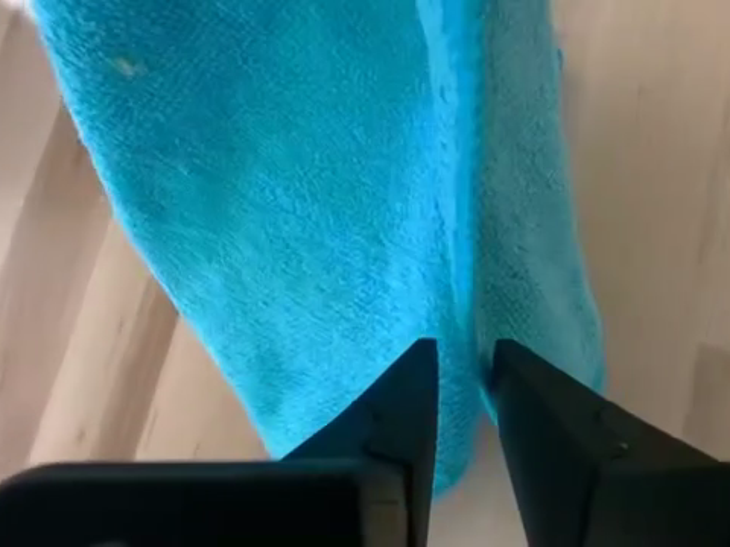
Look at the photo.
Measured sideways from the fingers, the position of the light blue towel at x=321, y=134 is 42mm left.
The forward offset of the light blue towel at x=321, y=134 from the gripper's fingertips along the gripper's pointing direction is 54mm.
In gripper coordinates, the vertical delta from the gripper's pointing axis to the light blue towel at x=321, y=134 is 46mm up.
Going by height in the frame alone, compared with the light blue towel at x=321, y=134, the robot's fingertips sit lower.
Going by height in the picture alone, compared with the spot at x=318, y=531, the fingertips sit higher.
